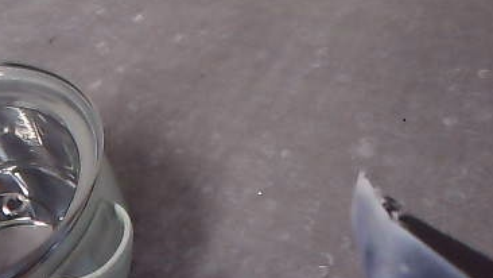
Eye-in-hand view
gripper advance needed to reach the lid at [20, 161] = 14 inches
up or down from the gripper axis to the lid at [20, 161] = Down
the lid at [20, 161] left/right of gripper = Left
